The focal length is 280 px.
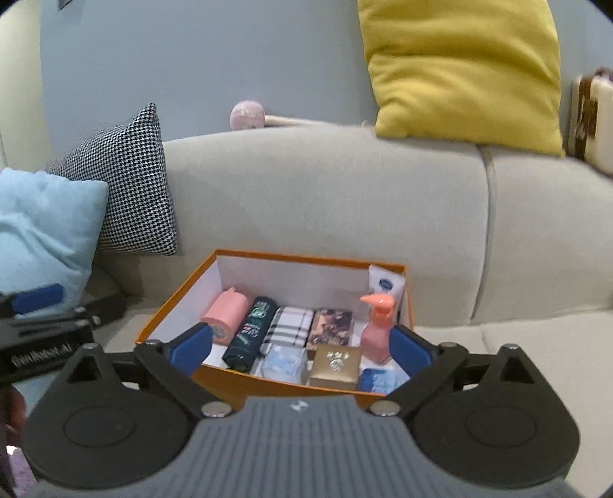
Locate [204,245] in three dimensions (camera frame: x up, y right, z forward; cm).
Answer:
(2.7, -16.9, 47.0)

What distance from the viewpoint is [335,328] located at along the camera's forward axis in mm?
408

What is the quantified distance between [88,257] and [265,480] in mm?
464

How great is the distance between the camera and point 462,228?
405mm

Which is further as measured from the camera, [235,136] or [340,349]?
[235,136]

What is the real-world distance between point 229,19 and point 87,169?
0.422 meters

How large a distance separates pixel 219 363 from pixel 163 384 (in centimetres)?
34.6

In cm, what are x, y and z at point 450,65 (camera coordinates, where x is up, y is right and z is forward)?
(31.3, 23.2, 34.3)

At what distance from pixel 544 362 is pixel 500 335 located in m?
0.098

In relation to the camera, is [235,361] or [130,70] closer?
[235,361]

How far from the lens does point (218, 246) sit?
0.466 m

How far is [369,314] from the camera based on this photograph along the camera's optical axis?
1.309 feet

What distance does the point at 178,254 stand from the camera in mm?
484

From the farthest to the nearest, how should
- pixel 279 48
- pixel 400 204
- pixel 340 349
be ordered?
pixel 279 48 → pixel 400 204 → pixel 340 349

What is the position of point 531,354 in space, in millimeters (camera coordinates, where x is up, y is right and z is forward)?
(-148, 362, 343)

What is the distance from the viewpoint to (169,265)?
1.617ft

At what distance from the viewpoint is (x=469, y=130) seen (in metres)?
0.380

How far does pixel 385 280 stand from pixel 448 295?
148mm

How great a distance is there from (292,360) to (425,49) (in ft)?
1.667

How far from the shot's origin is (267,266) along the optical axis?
1.407 feet

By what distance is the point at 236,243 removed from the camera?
0.459 metres

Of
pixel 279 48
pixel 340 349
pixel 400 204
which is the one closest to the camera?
pixel 340 349
